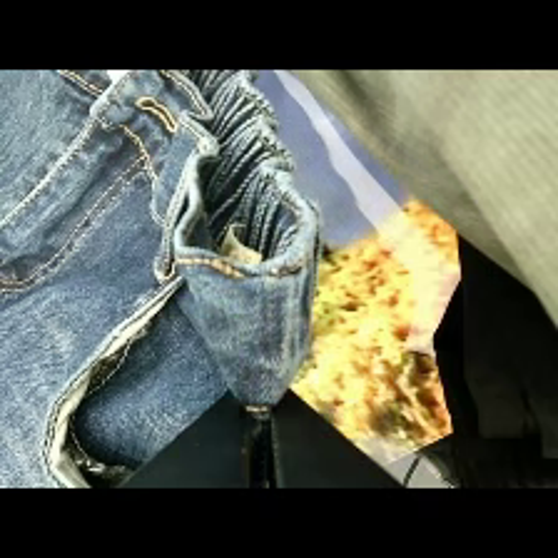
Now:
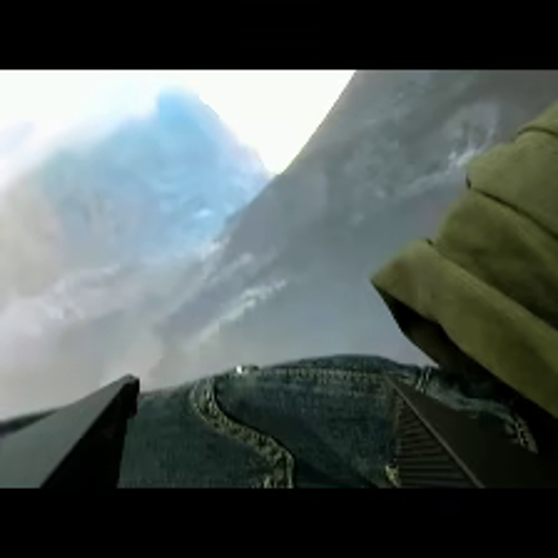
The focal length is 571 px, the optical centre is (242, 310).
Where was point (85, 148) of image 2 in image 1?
out of view
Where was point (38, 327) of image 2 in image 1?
out of view
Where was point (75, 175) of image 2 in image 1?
out of view
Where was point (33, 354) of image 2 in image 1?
out of view
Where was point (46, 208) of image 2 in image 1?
out of view
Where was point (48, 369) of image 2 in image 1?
out of view
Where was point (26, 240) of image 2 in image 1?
out of view
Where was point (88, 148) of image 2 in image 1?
out of view
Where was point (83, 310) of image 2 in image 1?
out of view
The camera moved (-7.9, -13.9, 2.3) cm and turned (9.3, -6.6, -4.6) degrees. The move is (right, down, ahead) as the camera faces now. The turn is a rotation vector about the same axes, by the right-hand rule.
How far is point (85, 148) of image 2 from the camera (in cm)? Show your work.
In image 1: out of view, so can't triangulate
Depth ≈ 49.9 cm
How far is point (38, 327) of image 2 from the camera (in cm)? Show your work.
In image 1: out of view, so can't triangulate
Depth ≈ 49.8 cm
